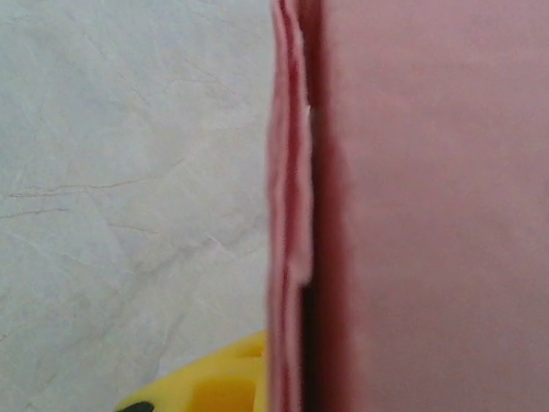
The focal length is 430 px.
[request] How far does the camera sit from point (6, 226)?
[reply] 14.3 centimetres
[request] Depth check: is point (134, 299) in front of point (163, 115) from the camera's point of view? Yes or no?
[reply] Yes
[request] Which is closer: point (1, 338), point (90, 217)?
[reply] Point (1, 338)
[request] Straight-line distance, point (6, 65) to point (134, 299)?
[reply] 10.0 centimetres
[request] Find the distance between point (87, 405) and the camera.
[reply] 15.9 centimetres
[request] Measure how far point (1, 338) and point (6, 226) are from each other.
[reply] 3.5 centimetres
